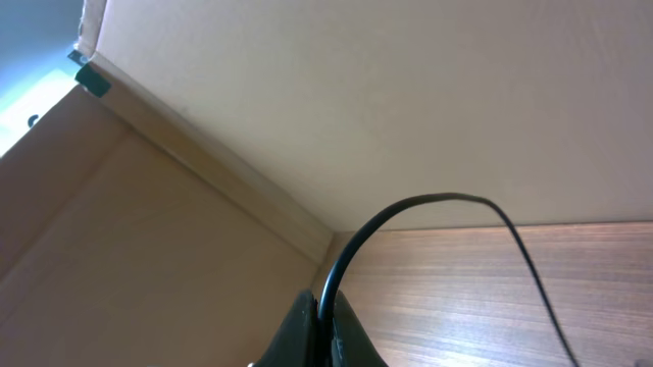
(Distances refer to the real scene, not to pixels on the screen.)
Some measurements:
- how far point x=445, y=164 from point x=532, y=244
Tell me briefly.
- Close to 21.2 cm.
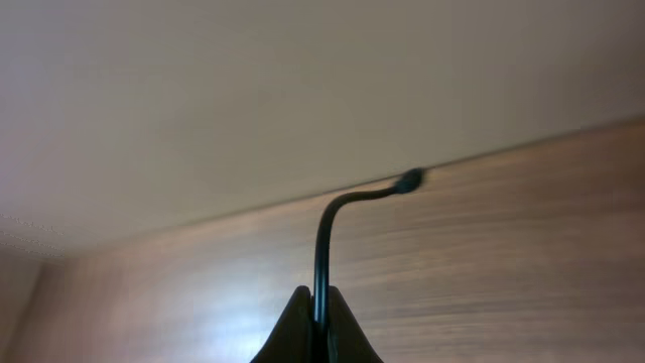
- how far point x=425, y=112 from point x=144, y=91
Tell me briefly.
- Close to 36.3 cm.
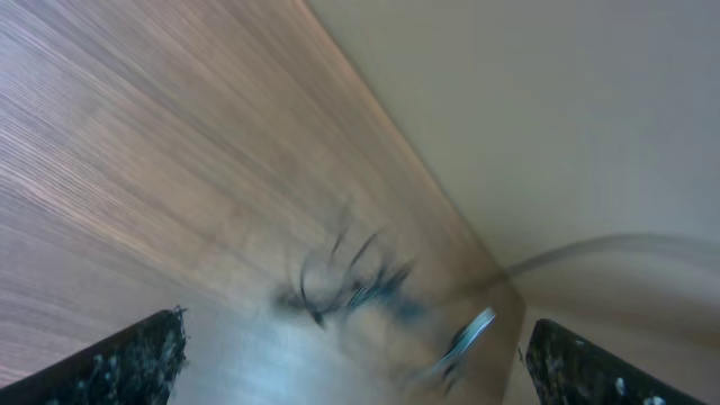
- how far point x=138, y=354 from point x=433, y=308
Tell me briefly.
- Close to 70.8 cm.
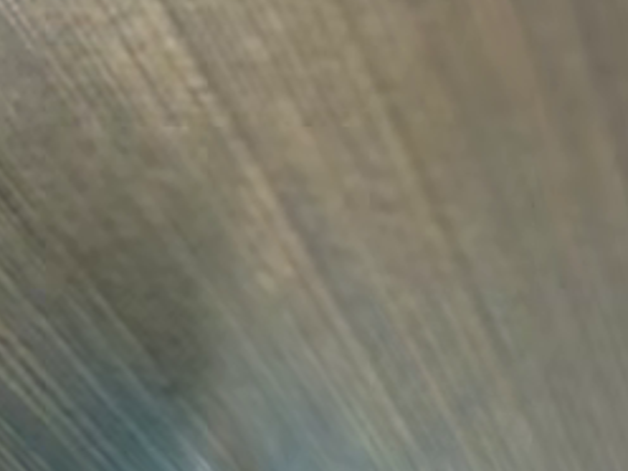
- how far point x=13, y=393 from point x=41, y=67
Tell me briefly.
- Close to 5.1 cm.
